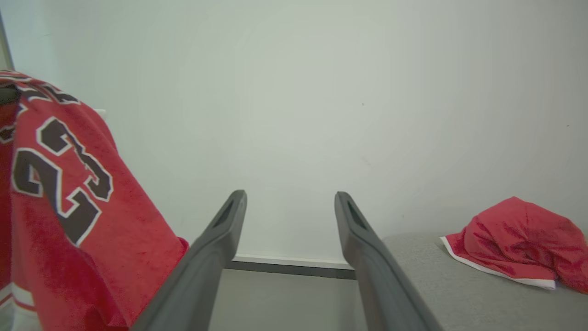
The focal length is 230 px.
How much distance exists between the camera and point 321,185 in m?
0.692

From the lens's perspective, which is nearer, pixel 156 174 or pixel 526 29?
pixel 526 29

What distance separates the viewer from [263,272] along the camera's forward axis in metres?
0.794

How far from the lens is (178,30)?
61.5cm

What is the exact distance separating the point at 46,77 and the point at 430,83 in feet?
3.862

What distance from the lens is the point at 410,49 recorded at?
56.7cm

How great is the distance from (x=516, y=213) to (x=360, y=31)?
1.663 ft

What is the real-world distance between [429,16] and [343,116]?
319mm

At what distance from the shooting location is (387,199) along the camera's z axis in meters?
0.683

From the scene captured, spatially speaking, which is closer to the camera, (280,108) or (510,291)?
(510,291)

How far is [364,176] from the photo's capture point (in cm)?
67.0

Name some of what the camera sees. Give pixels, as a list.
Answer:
- jersey (68, 206)

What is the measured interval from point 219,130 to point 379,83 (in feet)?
1.545

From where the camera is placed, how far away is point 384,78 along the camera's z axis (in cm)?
59.2

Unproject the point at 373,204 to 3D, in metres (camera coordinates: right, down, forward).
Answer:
(0.247, 0.122, 0.692)

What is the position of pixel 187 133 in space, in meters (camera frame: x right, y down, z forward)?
(-0.323, -0.096, 0.692)

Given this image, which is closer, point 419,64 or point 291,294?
point 419,64

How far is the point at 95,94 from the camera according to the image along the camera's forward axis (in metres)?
0.692
